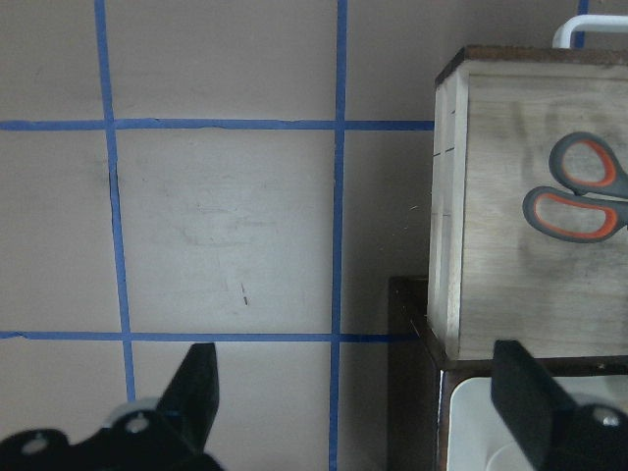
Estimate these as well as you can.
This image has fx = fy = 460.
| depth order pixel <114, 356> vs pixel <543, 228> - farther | pixel <114, 356> |
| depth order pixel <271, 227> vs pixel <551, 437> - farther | pixel <271, 227> |
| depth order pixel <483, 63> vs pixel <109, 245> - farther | pixel <109, 245> |
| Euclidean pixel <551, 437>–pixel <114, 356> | 524 mm |
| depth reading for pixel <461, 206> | 334 mm |
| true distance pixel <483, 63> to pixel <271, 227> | 273 mm |
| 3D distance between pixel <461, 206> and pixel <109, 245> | 376 mm |
